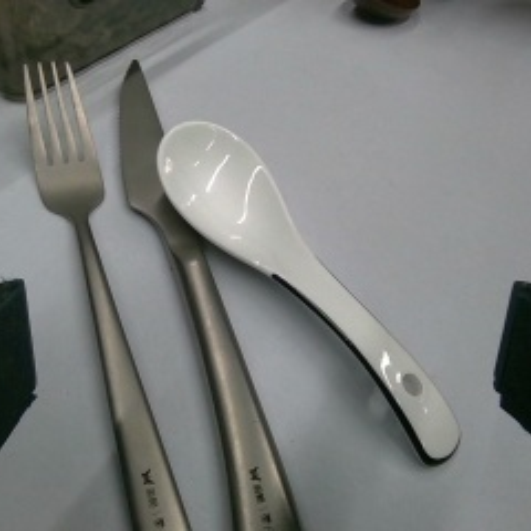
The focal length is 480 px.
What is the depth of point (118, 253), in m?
0.165
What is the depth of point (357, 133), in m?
0.228
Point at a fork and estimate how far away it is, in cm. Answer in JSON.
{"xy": [69, 180], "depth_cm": 18.0}
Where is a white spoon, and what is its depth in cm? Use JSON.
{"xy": [215, 178], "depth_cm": 17.0}
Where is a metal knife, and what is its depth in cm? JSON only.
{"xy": [257, 487], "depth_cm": 11.7}
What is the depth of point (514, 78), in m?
0.284
